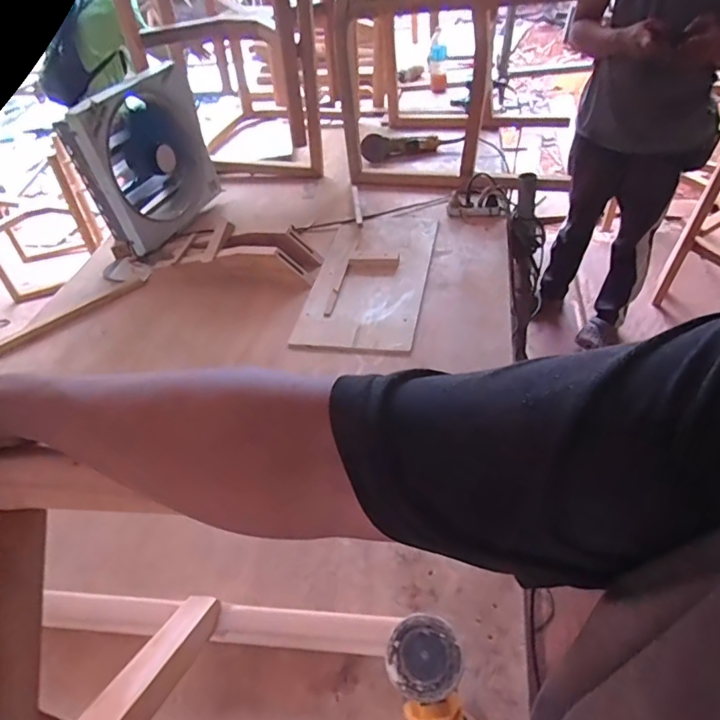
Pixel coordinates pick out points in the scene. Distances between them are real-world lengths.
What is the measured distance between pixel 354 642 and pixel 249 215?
4.475 ft

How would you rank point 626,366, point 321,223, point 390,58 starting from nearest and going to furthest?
point 626,366 < point 321,223 < point 390,58

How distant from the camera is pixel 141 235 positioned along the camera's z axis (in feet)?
4.797

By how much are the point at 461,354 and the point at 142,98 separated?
1.161 metres

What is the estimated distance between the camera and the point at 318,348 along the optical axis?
1146mm

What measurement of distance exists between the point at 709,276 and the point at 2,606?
9.098 feet

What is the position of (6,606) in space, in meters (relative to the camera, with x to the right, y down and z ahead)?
(-0.249, 0.173, 0.360)

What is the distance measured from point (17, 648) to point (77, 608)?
459 millimetres

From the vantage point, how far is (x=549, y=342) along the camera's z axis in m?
2.174

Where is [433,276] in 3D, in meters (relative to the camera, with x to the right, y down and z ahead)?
(0.193, -0.217, 1.332)

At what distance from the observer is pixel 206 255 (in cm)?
138.7

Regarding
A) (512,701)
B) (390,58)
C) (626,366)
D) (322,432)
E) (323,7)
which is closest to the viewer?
(626,366)

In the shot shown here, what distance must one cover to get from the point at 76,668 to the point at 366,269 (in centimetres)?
100.7

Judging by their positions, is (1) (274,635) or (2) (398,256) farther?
(2) (398,256)

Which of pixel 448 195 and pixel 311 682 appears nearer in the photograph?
pixel 311 682

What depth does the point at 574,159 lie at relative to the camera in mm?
1858

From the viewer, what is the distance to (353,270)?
134.3cm

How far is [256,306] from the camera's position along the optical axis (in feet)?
4.211

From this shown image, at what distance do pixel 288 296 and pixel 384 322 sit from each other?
0.919 feet

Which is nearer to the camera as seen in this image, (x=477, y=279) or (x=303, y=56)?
(x=477, y=279)

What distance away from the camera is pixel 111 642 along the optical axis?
76.4 centimetres

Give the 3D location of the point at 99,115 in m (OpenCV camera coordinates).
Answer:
(-0.653, -0.613, 1.279)

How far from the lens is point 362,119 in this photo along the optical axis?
220.8 centimetres
